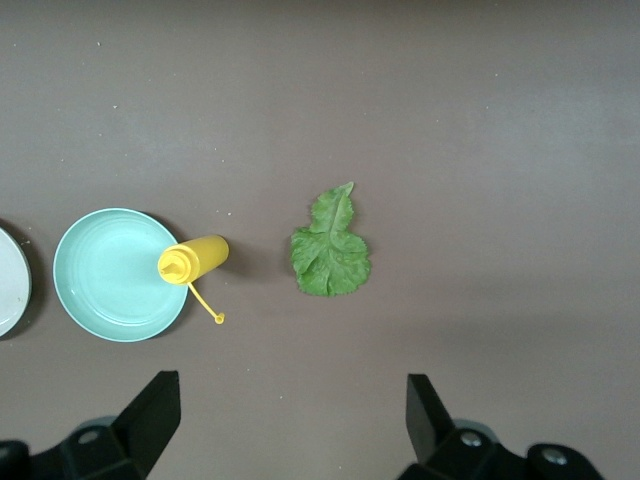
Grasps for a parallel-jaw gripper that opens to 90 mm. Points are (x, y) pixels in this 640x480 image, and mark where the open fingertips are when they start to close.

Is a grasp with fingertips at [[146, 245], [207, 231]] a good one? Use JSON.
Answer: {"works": false, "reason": "slips"}

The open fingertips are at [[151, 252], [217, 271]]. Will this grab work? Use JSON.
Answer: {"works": true}

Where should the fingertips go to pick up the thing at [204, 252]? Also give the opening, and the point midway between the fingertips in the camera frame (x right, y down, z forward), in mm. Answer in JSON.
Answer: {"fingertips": [[151, 258], [215, 271]], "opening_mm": 76, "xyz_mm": [-161, 27, 447]}

